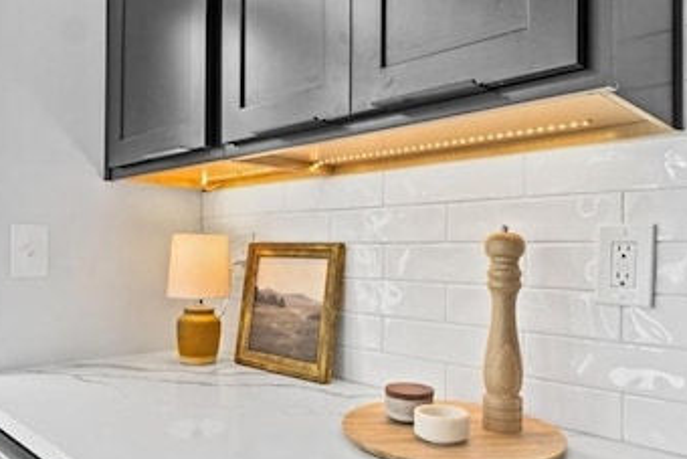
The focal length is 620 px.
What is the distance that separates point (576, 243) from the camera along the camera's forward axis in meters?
1.09

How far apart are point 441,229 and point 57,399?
0.88 m

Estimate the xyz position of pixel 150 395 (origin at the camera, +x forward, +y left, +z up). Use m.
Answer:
(1.28, 0.42, -0.36)

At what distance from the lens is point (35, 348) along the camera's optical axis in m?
1.55

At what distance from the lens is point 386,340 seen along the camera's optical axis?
1363mm

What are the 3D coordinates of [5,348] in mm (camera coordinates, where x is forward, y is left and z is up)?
(1499, 866, -305)

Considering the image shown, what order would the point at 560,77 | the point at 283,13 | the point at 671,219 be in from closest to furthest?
1. the point at 560,77
2. the point at 671,219
3. the point at 283,13

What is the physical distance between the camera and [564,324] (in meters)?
1.09

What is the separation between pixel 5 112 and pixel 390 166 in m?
0.99

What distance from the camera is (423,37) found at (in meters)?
0.94

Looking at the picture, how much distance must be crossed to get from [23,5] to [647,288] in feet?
5.16

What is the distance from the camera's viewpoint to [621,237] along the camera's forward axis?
1.03 meters

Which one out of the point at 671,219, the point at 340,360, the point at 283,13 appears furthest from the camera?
the point at 340,360

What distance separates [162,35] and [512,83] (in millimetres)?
940

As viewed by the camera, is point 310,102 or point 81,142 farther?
point 81,142

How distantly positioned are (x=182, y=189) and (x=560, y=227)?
1163mm

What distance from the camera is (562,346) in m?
1.10

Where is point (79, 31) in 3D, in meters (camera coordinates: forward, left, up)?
(1.69, 0.73, 0.54)

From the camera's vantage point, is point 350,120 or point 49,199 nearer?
point 350,120

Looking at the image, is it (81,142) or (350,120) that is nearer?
(350,120)

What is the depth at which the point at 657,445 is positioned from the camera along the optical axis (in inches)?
38.6

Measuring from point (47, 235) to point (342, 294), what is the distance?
805 mm

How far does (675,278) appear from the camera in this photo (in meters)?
0.98
